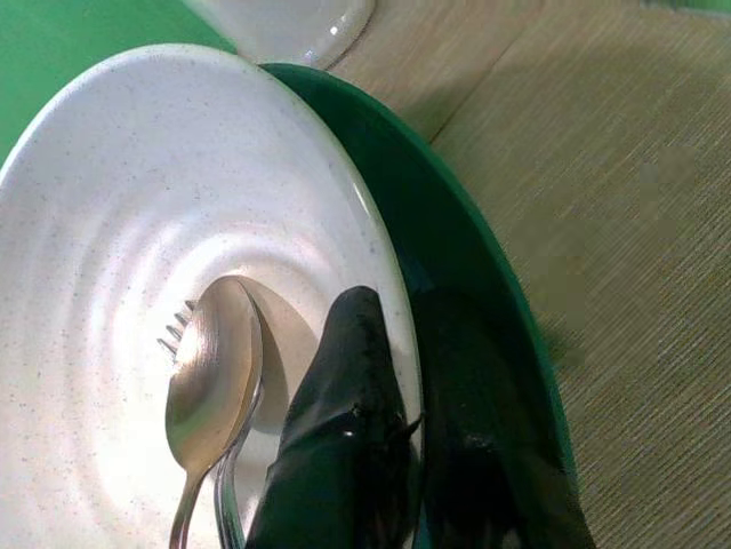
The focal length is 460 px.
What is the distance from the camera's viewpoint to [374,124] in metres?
0.10

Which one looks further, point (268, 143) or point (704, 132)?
point (704, 132)

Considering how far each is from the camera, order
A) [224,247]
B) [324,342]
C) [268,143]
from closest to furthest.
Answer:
[324,342] < [268,143] < [224,247]

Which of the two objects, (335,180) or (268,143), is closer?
(335,180)

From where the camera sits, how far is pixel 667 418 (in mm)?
141

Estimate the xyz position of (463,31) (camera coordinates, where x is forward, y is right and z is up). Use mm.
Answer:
(245, 52, 126)

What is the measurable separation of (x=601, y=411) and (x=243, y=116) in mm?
141

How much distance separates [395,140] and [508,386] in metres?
0.06

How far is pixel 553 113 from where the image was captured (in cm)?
20.0

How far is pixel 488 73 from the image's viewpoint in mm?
227

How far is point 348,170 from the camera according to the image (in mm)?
78

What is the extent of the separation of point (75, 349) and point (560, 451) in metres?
0.17

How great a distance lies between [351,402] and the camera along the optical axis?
6.3 centimetres

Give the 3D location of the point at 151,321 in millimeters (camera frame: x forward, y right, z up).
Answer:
(170, -79, -19)

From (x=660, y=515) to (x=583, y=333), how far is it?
0.188ft

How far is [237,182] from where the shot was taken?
0.448 ft

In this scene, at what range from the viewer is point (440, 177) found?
92 millimetres

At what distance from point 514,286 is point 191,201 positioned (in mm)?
111

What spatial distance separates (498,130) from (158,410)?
0.18 metres

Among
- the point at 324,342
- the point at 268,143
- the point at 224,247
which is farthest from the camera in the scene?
the point at 224,247

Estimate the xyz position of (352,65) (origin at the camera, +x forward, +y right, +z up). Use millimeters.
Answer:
(290, -8, 128)

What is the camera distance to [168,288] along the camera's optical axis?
16.6 centimetres

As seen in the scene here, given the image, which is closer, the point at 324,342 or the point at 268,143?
the point at 324,342
